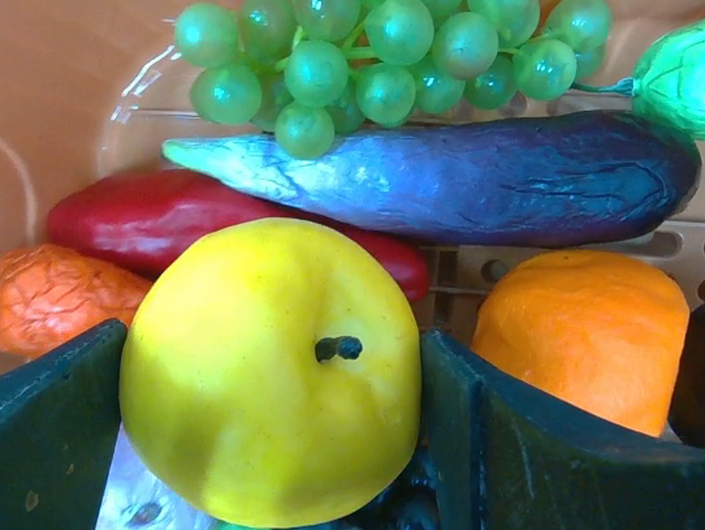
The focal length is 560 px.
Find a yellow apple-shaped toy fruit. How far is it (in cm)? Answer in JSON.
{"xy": [271, 358], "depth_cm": 11.4}
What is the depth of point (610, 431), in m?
0.08
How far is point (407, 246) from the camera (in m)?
0.20
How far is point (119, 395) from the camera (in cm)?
13.1
